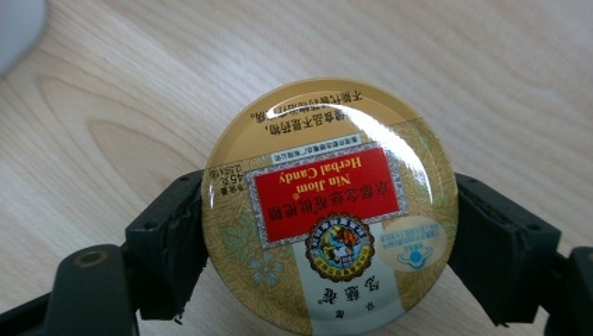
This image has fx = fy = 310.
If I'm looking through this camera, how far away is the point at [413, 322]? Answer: 12.1 cm.
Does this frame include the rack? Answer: No.
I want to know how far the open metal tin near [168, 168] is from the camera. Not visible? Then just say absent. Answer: absent
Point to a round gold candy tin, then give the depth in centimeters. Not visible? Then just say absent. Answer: [329, 210], 7.5 cm
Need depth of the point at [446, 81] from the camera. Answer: It's roughly 13.1 cm from the lens.
